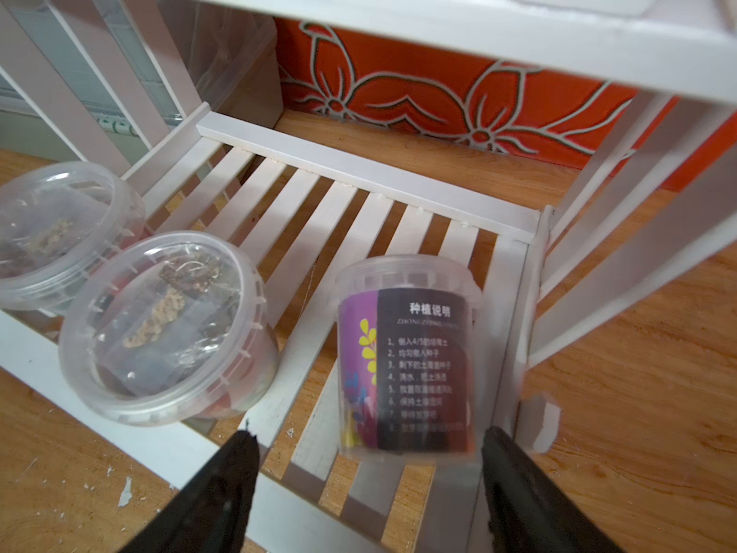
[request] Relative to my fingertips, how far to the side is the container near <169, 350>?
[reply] Left 72 millimeters.
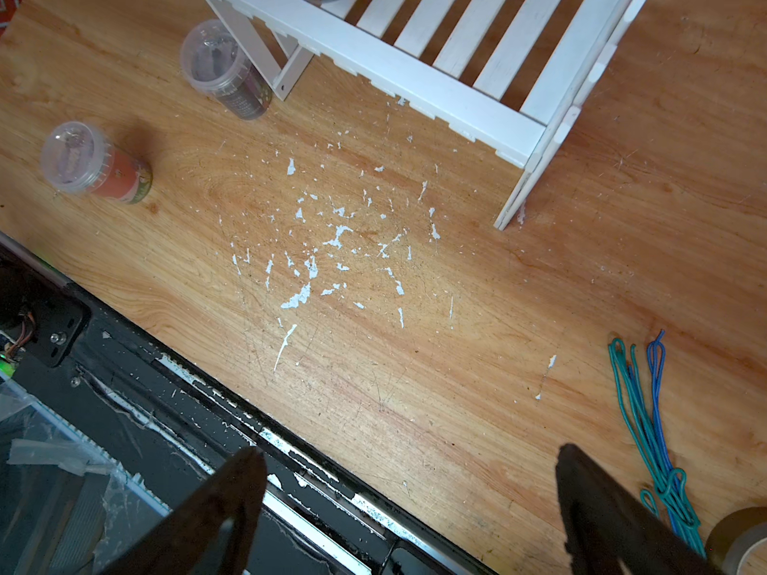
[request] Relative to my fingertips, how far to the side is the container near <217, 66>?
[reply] Left 194 millimeters.
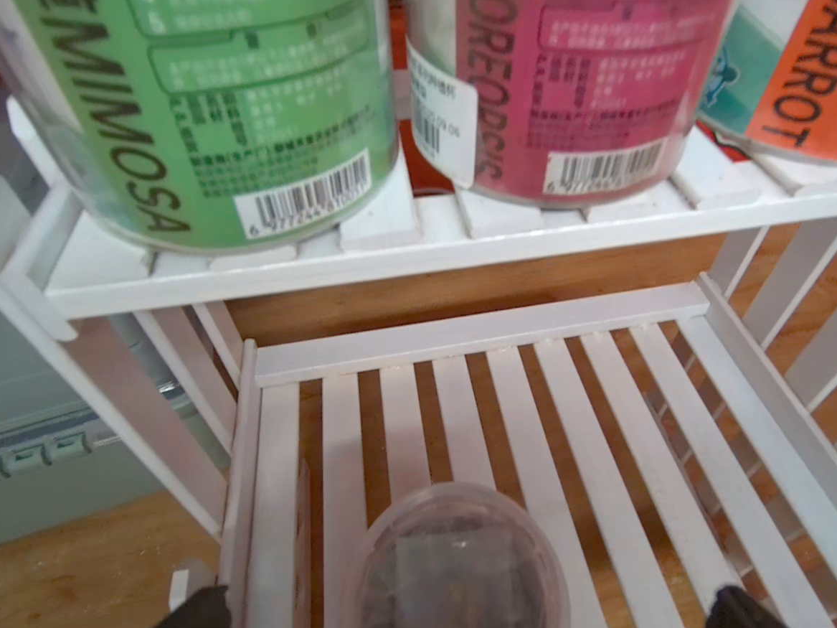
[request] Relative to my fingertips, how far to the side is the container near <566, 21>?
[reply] Right 21 millimeters.
